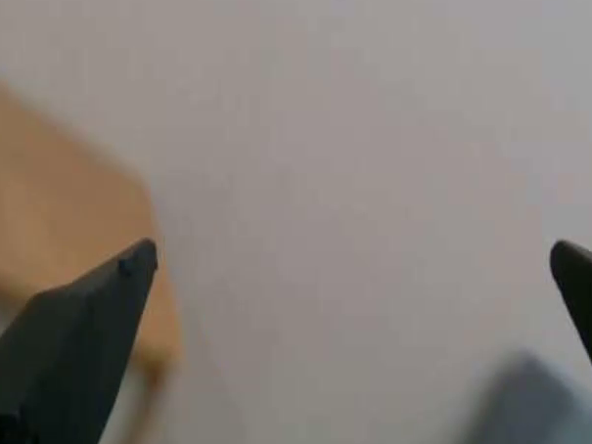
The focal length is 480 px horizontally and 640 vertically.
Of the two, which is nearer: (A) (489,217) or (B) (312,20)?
(B) (312,20)

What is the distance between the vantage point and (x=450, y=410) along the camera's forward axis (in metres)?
1.063

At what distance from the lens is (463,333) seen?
998mm

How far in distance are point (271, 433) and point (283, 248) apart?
0.938ft

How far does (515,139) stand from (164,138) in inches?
24.87

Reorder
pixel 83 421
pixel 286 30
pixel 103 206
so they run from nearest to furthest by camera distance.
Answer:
pixel 83 421, pixel 103 206, pixel 286 30

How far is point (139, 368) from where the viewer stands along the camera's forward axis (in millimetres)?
352

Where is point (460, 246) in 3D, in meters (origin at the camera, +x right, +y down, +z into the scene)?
(0.318, 0.036, 0.919)

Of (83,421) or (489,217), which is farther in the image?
(489,217)

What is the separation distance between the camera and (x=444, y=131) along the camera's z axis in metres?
0.823

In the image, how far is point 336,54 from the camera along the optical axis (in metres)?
0.711

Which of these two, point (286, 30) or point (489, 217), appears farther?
point (489, 217)

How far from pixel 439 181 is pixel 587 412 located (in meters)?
0.503

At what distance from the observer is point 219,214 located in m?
0.716

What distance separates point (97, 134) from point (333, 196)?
1.168 feet

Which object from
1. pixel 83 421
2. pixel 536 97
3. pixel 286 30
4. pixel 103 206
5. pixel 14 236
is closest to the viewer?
pixel 83 421

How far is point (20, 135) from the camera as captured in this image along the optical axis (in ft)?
1.549

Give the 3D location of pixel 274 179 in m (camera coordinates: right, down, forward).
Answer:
(-0.032, -0.048, 0.732)

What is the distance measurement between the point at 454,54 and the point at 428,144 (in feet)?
0.382

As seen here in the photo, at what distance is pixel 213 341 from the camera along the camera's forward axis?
77.8cm

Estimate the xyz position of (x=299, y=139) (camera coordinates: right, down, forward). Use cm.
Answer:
(0.7, -9.3, 72.8)

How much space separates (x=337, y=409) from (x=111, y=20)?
0.644m

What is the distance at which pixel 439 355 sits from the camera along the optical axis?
99.2cm
